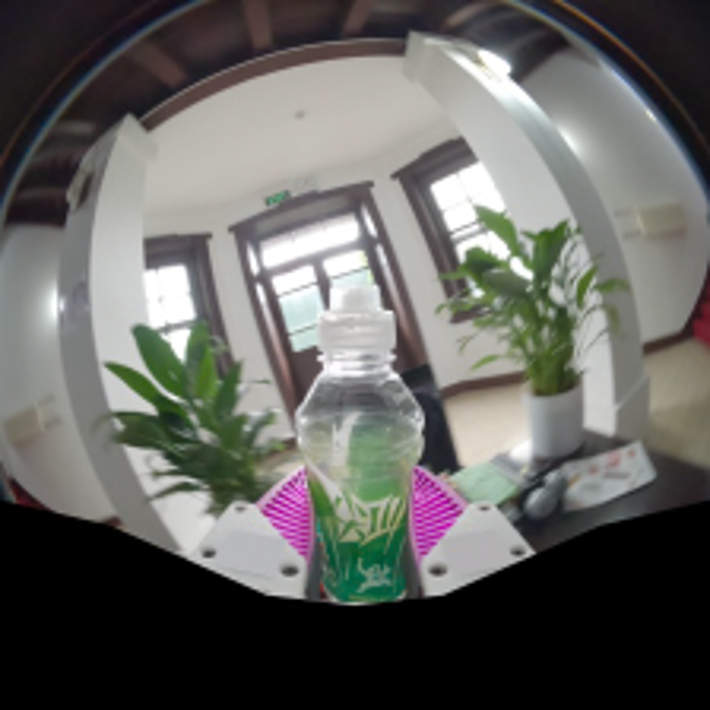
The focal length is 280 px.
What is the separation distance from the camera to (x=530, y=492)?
1.158 feet

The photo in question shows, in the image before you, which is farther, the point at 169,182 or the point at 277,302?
the point at 277,302

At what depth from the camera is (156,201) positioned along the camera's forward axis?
6.833ft

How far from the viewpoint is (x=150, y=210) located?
2167 mm

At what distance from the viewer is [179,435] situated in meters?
0.385

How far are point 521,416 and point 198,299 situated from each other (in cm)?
398.2

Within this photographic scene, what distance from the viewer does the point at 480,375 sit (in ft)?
10.668

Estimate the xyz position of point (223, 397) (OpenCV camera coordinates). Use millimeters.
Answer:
(-231, 77, 438)

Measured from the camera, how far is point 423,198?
123.03 inches

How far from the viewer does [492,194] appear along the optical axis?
2470 mm

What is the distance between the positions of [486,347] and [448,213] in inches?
68.24

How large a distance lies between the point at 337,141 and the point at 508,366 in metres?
3.300

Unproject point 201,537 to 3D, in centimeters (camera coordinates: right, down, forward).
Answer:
(-77.1, 91.2, 96.6)

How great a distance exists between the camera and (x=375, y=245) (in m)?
3.424

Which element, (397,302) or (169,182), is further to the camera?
(397,302)

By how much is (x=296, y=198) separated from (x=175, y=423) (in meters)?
3.413

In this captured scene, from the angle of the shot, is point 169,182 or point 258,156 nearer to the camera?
point 169,182
